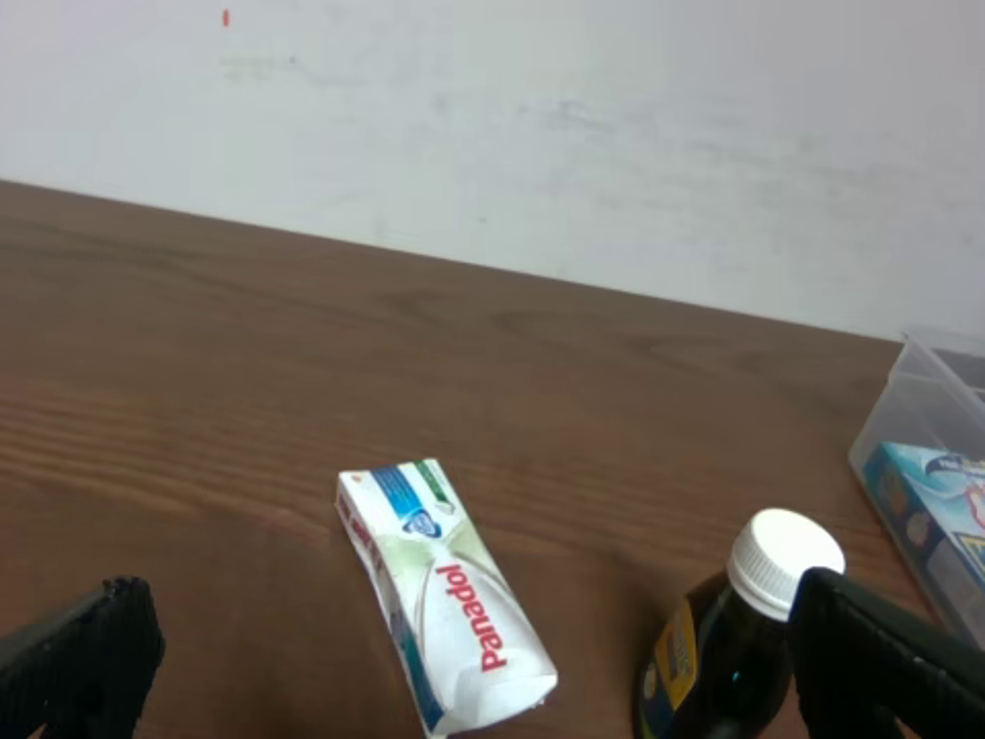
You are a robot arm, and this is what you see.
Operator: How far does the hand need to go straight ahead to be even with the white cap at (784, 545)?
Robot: About 9.1 centimetres along the axis.
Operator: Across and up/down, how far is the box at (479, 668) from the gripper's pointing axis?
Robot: In the gripper's frame, pointing the fingers straight at the box at (479, 668) calls for a shift of 0.7 centimetres to the right and 13.2 centimetres down.
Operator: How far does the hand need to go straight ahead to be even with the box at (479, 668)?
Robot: About 9.9 centimetres along the axis.
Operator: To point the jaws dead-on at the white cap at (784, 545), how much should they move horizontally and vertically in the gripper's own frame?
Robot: You'd move 10.1 centimetres to the right and 6.7 centimetres down.
